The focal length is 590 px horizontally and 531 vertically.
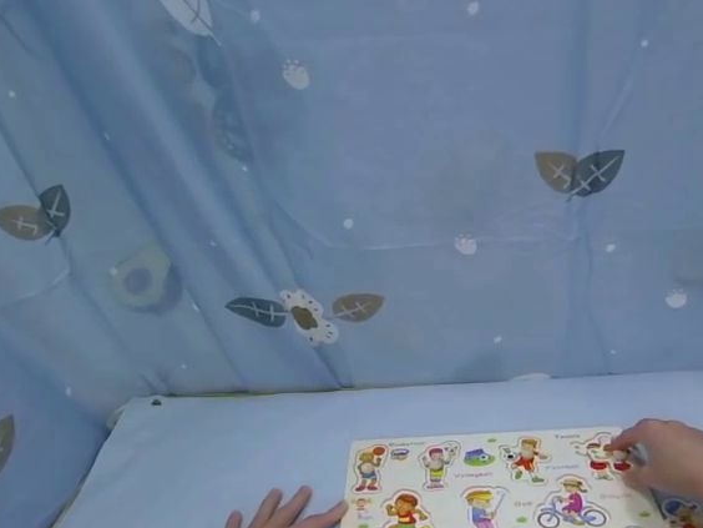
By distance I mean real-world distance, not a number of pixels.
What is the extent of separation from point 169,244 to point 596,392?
1.860ft

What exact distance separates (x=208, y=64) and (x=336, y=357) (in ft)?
1.232

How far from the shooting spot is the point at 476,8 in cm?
48.4

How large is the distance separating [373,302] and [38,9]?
42.1 cm

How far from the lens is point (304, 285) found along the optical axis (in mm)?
681

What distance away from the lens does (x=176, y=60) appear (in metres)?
0.560

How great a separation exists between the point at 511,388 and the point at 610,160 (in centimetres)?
38.2

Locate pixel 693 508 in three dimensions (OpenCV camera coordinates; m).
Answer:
(0.314, 0.248, 0.495)

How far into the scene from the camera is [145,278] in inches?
27.69

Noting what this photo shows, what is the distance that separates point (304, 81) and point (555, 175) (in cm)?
24.2

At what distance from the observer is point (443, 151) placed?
544 millimetres

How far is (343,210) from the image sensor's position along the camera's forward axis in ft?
1.928

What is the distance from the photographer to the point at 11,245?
23.89 inches

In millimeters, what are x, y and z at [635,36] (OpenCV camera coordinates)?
(232, -205, 486)

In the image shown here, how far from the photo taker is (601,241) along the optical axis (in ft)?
1.938

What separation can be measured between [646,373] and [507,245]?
0.287 meters

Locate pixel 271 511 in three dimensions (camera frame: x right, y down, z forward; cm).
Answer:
(-7.9, 27.0, 56.4)

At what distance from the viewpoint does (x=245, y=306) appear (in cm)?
67.1
